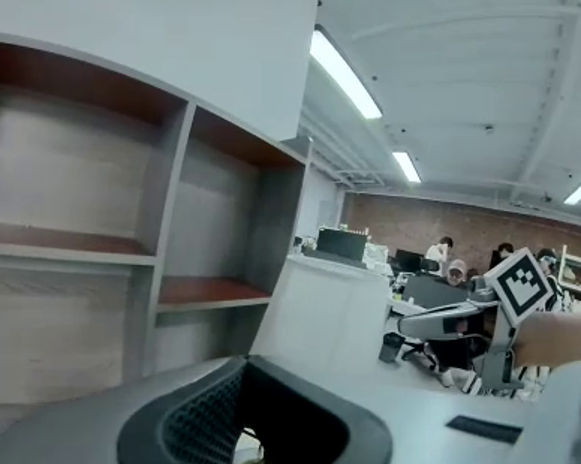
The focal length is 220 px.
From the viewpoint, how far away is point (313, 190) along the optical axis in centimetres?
498.0

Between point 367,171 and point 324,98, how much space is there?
7.283 feet

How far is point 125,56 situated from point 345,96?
2897mm

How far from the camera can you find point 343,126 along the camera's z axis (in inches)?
133.62

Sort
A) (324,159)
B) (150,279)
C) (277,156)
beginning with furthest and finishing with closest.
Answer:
(324,159) > (277,156) > (150,279)

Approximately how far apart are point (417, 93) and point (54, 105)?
3130mm

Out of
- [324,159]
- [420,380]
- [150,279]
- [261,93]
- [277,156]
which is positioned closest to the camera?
[150,279]

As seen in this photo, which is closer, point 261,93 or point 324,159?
point 261,93

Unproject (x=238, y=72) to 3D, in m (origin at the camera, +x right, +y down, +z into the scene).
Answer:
(-0.100, -0.359, 0.442)

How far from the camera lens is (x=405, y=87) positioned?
2294mm

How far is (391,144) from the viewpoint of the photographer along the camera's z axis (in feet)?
11.76

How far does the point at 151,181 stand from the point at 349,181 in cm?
521.4

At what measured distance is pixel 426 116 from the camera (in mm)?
2701

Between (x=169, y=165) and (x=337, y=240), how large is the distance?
2655mm

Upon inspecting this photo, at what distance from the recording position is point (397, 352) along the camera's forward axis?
2.40 metres

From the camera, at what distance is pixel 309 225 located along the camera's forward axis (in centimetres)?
501.6

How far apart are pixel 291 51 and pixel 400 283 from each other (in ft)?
8.14

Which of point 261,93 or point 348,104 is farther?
point 348,104

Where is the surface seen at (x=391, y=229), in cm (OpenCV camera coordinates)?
(232.6, -6.9, 517.3)

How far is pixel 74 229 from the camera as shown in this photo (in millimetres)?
253

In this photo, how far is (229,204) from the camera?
48.0 cm

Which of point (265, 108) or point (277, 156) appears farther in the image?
point (265, 108)

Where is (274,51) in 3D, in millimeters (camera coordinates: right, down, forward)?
(-20, -472, 512)
